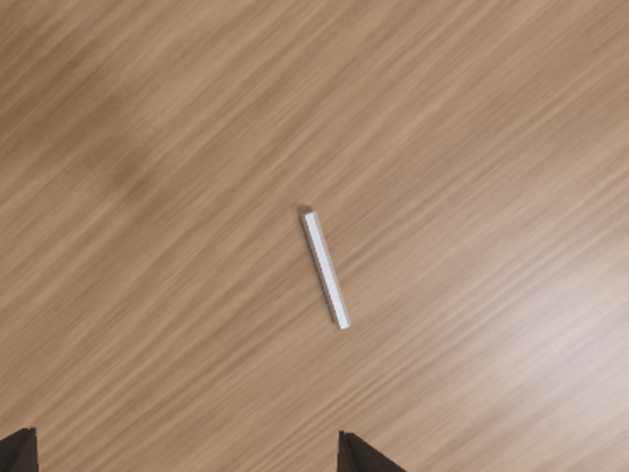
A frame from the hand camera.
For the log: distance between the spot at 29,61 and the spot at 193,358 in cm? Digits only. 13.1
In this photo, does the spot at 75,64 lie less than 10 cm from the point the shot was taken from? no
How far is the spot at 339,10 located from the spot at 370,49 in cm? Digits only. 1.8
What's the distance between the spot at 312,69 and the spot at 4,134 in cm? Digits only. 11.9
